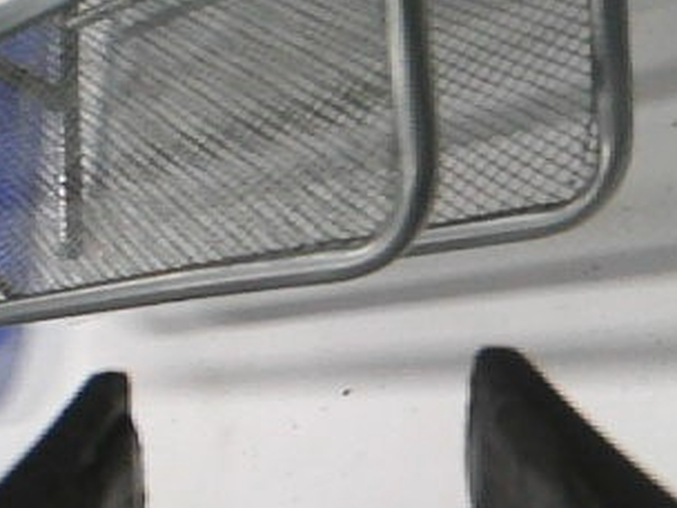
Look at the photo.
which one is more distant the spot at pixel x=506, y=406 or the spot at pixel x=606, y=172
The spot at pixel x=606, y=172.
Ranking the spot at pixel x=123, y=27 and the spot at pixel x=326, y=246 by distance from the camera, which comes out farther?
The spot at pixel x=123, y=27.
Depth reading at the spot at pixel x=506, y=105 (centimeters)? Round it.
29 centimeters.
